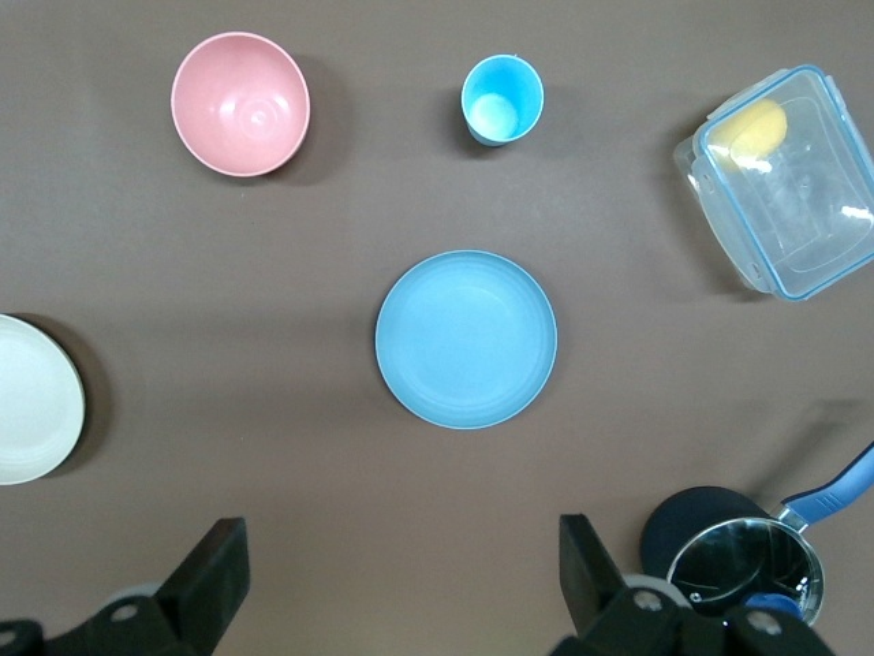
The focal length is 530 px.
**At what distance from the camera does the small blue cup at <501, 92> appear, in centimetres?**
54.4 cm

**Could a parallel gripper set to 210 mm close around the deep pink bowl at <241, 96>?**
yep

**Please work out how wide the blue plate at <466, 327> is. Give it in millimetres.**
201 mm

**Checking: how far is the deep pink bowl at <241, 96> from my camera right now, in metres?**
0.545 m

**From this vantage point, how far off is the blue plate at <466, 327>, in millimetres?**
597 mm

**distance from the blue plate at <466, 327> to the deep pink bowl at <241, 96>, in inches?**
13.4 in

